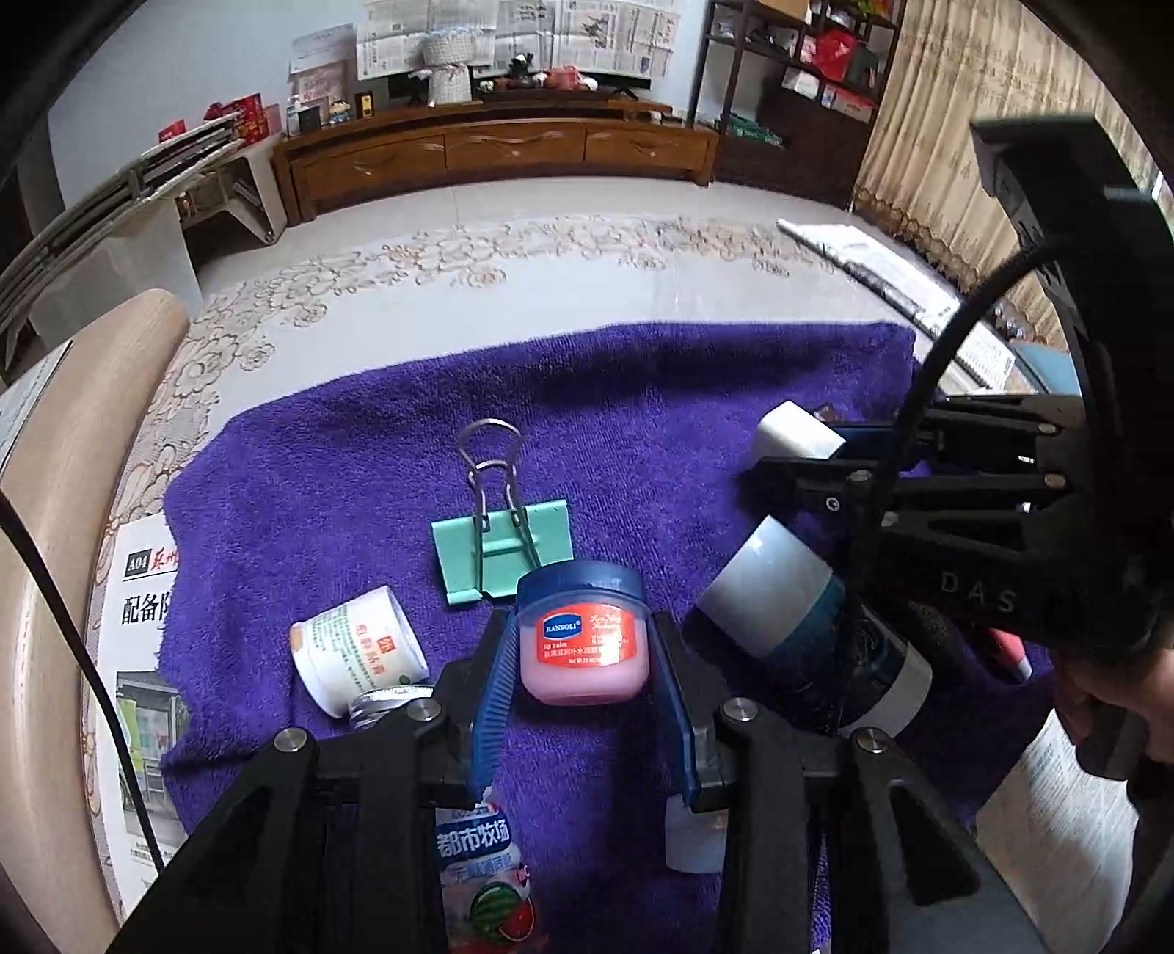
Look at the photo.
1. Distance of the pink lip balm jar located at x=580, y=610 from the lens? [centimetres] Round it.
About 11cm
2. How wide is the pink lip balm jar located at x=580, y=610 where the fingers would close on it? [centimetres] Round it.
About 3cm
